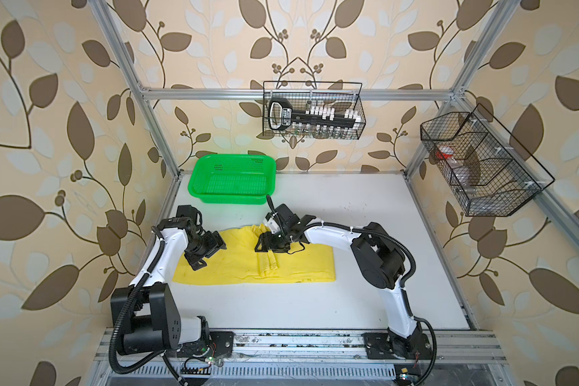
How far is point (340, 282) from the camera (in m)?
0.891
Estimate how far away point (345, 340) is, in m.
0.769
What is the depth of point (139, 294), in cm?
44.3
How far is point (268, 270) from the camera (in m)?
0.881
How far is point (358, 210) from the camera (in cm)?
108.6
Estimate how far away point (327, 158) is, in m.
1.202
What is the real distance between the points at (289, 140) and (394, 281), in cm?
74.9
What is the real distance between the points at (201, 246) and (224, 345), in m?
0.316
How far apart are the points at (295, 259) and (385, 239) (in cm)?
42.4
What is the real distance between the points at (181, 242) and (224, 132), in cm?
64.2
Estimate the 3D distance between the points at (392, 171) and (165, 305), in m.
1.192
